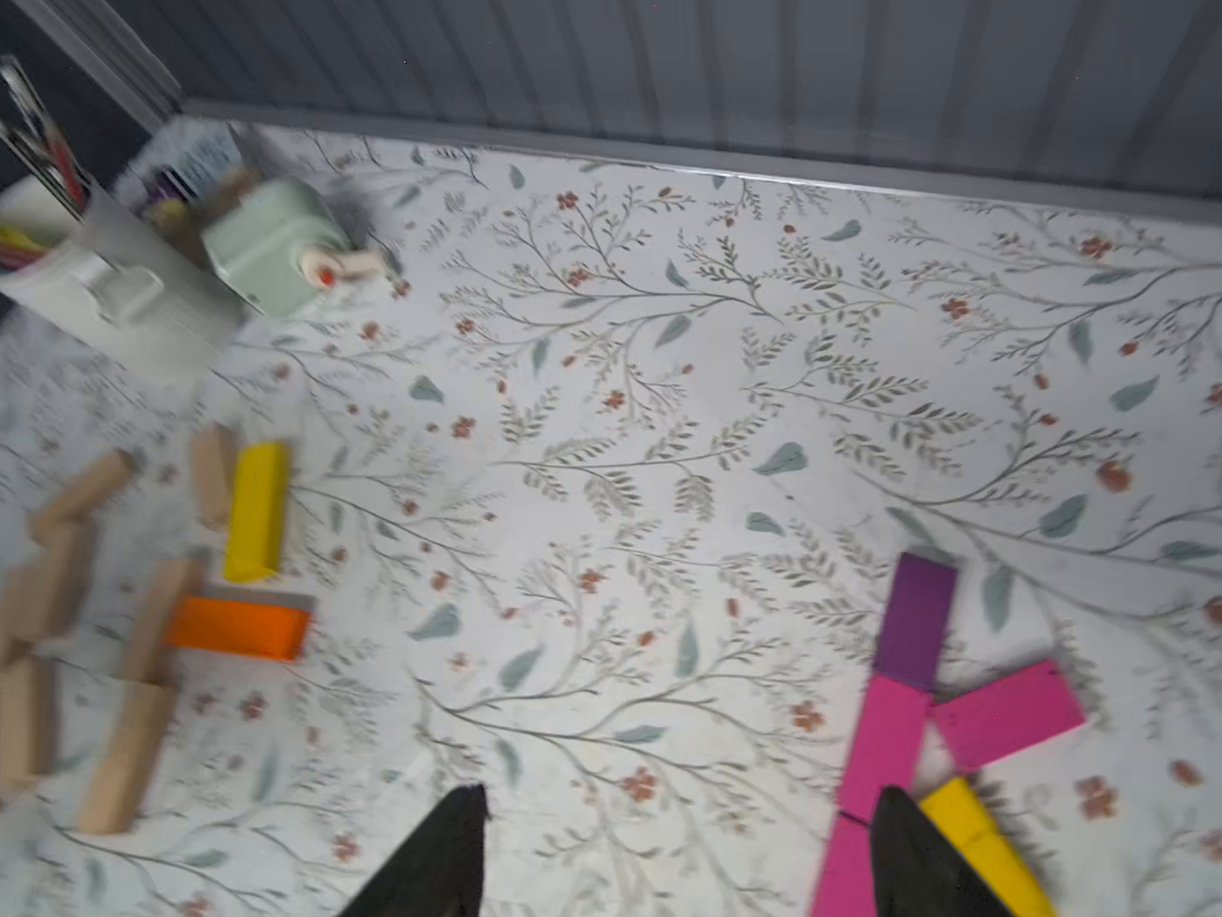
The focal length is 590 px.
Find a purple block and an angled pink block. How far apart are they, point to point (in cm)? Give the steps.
Purple block: at (923, 585), depth ≈ 30.0 cm
Angled pink block: at (1017, 709), depth ≈ 27.1 cm
Gap across the image ≈ 5.8 cm
Depth gap = 30.0 − 27.1 = 2.9 cm
Total distance = √(gap across the image² + depth gap²) = √(5.8² + 2.9²) = 6.5 cm
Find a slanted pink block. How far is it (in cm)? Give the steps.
Pixel: (894, 705)
Edge pixels: (852, 743), (916, 761)
Span in pixels = √((916 − 852)² + (761 − 743)²) = 66 px
True span ≈ 2.9 cm
Distance = focal length × true span ÷ span in pixels = 590 × 2.9 ÷ 66 = 25.9 cm
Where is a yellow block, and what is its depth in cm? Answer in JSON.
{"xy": [952, 808], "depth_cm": 26.2}
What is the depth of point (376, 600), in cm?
37.3
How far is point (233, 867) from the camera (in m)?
0.33
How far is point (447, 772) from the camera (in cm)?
32.4
